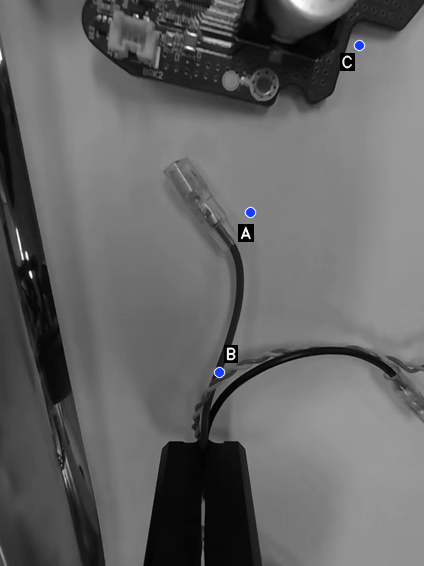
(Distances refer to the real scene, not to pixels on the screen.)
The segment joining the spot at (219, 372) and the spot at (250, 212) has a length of 1.8 inches.
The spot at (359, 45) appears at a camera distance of 2.8 inches.
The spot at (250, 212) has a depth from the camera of 3.4 inches.
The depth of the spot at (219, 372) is 4.0 inches.
